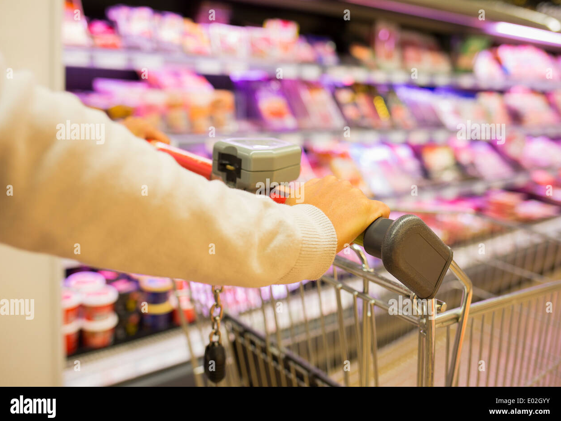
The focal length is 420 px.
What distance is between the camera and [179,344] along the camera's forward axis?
6.85ft

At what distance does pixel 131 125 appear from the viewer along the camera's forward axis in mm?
1254

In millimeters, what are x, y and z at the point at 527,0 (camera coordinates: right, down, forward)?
(2731, -2318, 4694)

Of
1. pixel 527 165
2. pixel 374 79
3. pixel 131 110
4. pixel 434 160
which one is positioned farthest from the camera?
pixel 527 165

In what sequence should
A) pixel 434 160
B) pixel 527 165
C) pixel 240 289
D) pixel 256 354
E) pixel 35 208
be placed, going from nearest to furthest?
pixel 35 208, pixel 256 354, pixel 240 289, pixel 434 160, pixel 527 165

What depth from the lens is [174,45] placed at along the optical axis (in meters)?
1.99

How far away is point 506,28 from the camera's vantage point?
3.31 meters

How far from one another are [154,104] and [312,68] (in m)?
0.90

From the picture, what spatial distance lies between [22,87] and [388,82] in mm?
3182

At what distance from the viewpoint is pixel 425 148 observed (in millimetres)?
3507

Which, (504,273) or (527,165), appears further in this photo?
(527,165)

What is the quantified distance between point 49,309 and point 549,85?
4829 millimetres

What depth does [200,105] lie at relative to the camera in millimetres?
2158

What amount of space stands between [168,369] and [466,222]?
241 centimetres

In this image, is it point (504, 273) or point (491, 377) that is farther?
point (504, 273)

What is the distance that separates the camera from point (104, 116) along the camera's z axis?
21.7 inches

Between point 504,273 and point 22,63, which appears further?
point 504,273

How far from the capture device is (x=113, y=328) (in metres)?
1.97

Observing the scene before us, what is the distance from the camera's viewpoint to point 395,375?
1562 millimetres

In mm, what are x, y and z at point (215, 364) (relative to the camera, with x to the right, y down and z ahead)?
(-139, 332, 913)

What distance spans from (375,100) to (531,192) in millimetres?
2268

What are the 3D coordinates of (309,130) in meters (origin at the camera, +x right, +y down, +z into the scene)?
(0.18, -0.48, 2.53)
